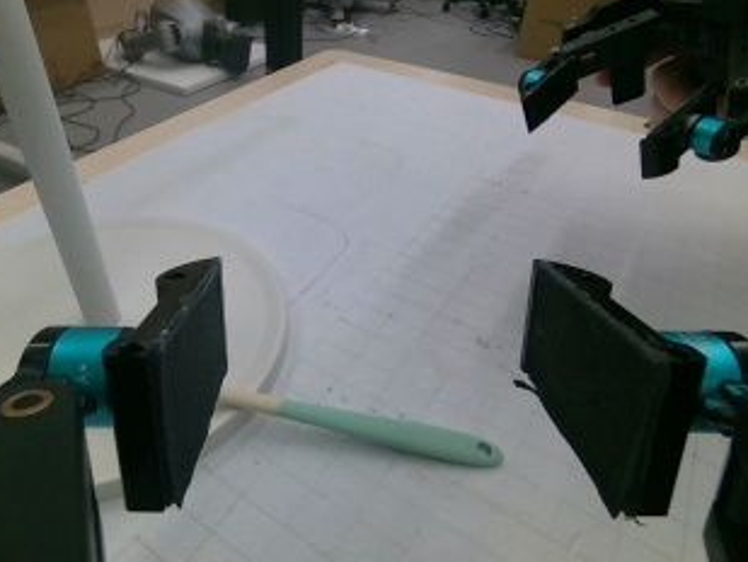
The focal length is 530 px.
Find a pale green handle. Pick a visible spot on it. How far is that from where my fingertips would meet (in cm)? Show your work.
Where the fingertips would meet: pixel (369, 305), depth ~ 11.4 cm
Pale green handle: pixel (432, 442), depth ~ 24.5 cm
Ahead = object depth - fingertip depth = 24.5 - 11.4 = 13.1 cm
Right of the fingertips ~ 4.0 cm
Down from the fingertips ~ 7.3 cm
Total distance = sqrt(ahead**2 + right**2 + down**2) = sqrt(13.1**2 + 4.0**2 + 7.3**2) = 15.5 cm
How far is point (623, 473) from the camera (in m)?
0.071
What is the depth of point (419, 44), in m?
2.917
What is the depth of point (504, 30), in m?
3.186
